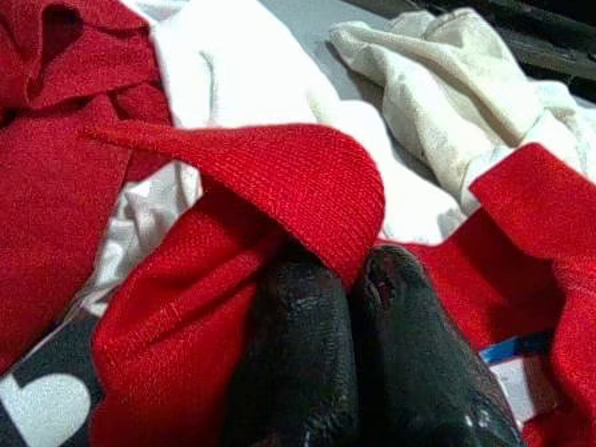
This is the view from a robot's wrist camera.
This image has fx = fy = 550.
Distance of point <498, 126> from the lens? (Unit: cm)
Approx. 40.3 centimetres
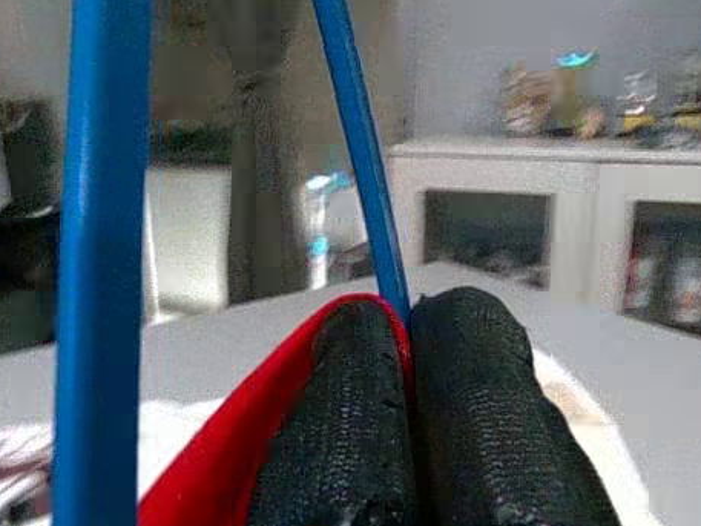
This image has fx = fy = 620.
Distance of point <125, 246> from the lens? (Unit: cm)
Approx. 6.1 centimetres
